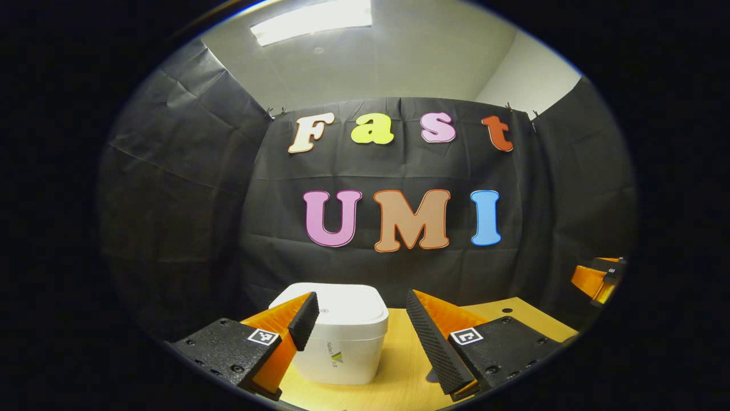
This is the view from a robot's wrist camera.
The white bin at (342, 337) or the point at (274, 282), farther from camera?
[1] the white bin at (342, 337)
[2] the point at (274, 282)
[2]
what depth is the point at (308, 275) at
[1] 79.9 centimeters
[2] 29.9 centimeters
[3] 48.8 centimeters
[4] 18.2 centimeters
[1]
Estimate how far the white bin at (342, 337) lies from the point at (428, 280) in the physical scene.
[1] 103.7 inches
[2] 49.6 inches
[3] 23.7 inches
[3]
